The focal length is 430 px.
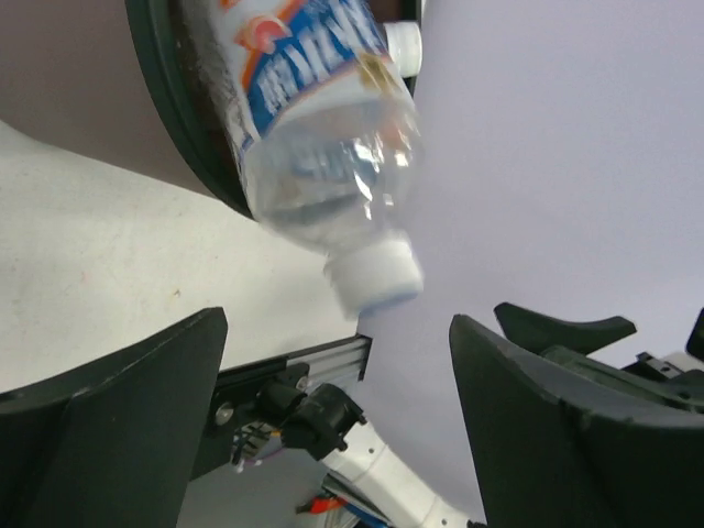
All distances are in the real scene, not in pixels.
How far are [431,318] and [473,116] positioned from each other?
0.379m

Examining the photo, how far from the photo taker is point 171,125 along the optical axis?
0.153m

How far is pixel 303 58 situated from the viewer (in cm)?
15.1

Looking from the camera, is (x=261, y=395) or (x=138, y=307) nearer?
(x=138, y=307)

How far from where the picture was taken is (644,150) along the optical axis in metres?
0.650

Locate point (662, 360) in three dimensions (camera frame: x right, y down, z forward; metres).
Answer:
(0.235, 0.068, 0.320)

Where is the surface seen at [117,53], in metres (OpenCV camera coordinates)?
(-0.083, -0.077, 0.153)

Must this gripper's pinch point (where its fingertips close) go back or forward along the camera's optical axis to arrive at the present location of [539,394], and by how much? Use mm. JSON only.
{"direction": "back", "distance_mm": 70}

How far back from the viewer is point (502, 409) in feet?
0.320

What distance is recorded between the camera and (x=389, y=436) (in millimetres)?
867

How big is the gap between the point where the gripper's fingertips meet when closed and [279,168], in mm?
57

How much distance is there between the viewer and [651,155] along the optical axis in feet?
2.113

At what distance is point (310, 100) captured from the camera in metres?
0.151

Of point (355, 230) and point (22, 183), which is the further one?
point (22, 183)

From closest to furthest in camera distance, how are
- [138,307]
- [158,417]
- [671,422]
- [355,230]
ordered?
[671,422] < [158,417] < [355,230] < [138,307]

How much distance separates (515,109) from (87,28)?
2.369 feet

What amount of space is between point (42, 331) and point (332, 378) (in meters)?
0.519

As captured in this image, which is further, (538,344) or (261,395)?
(261,395)

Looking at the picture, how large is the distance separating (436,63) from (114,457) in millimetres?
871

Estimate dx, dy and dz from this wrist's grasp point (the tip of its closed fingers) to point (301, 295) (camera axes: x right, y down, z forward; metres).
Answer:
(-0.068, 0.023, 0.510)

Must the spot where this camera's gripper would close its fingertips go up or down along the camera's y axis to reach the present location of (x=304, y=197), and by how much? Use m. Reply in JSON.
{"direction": "up", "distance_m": 0.044}

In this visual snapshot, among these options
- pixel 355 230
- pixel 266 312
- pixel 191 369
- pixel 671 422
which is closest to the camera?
pixel 671 422

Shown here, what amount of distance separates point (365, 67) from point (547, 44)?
71.7cm

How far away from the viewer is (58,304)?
1.200 feet

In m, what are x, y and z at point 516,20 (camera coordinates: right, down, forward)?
(0.289, -0.431, 0.741)

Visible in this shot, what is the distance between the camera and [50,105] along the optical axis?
0.218m

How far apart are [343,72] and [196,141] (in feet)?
0.194
